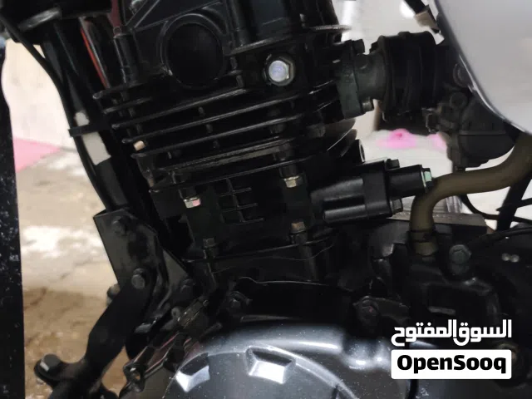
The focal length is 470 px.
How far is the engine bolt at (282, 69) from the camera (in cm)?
34.2
